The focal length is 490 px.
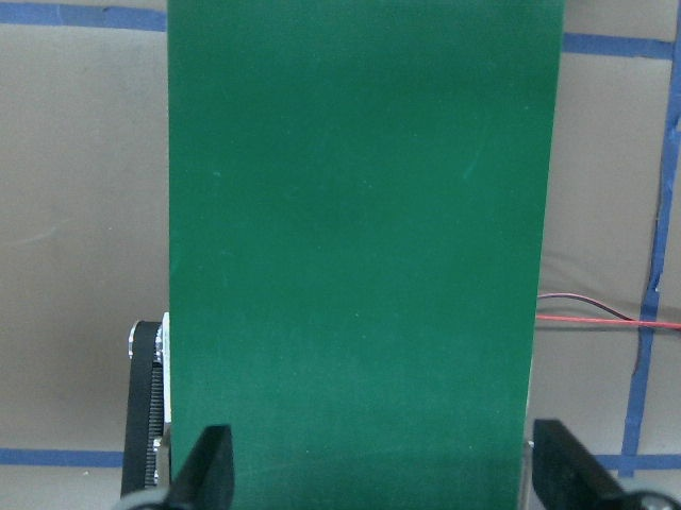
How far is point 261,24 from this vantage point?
183 mm

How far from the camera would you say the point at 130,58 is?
9.88 inches

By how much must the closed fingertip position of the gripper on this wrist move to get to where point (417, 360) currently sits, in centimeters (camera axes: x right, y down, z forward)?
(1.9, -1.4, 4.5)

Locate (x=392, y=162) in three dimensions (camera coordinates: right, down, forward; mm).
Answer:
(19, -36, 193)

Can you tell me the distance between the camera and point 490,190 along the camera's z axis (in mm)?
195

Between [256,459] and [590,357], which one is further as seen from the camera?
[590,357]

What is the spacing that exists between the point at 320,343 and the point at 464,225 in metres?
0.075

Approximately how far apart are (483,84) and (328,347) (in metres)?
0.120

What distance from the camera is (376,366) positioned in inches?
8.07

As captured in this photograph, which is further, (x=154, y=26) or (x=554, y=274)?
(x=554, y=274)

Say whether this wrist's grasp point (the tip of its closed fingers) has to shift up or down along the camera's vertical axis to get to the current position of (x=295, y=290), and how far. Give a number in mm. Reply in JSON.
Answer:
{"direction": "up", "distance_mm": 43}

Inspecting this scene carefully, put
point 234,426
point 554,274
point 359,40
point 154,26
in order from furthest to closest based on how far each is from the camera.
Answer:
1. point 554,274
2. point 154,26
3. point 234,426
4. point 359,40

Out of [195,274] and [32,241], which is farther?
[32,241]

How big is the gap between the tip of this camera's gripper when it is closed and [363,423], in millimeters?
51

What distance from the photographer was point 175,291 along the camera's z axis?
0.196m

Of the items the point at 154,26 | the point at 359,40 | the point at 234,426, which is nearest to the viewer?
the point at 359,40

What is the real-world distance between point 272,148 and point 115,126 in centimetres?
11.5

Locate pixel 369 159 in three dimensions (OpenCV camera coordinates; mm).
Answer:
(10, -37, 192)

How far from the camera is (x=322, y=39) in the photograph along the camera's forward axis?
0.185 m

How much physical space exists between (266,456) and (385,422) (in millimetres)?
52

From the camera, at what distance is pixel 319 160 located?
0.191 meters

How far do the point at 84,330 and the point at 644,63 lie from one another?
33.5 centimetres

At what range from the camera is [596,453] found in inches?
11.59

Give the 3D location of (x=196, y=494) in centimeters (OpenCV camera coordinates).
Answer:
(-3.3, 5.4, 11.1)

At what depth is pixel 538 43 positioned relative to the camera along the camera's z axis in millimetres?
187

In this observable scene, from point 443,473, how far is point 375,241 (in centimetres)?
10.5

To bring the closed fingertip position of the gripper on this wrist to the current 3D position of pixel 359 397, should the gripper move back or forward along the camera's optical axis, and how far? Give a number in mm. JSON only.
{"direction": "forward", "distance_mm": 47}
